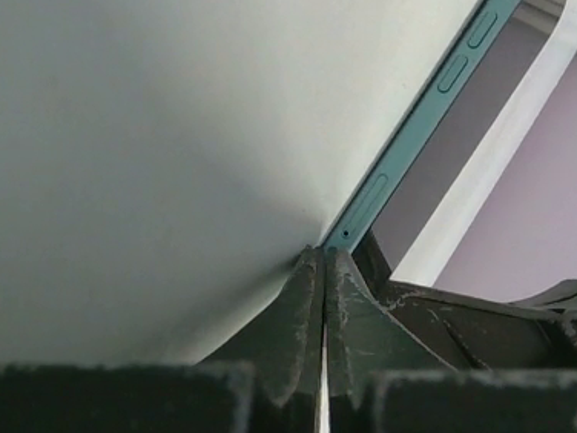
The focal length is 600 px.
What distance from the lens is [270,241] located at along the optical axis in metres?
0.117

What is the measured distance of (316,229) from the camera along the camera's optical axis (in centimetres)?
13.9

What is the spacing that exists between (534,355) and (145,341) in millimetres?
181

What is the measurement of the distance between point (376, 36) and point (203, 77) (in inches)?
1.81

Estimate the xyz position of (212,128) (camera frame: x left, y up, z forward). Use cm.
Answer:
(0.9, 1.1, 7.5)

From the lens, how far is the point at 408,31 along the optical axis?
0.115 metres

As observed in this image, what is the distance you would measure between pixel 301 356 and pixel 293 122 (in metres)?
0.036

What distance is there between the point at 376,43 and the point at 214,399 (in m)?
0.083

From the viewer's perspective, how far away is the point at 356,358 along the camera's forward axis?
8.2 cm

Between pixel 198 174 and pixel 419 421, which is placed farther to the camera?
pixel 198 174

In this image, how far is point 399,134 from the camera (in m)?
0.149

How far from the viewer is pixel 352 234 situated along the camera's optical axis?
148mm

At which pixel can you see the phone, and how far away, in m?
(465, 72), 0.149 m

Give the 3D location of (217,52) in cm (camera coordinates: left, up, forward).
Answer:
(0.8, 1.8, 6.6)

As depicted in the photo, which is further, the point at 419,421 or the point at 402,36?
the point at 402,36

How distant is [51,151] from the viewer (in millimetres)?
54

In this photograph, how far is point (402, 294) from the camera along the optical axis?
0.221 metres
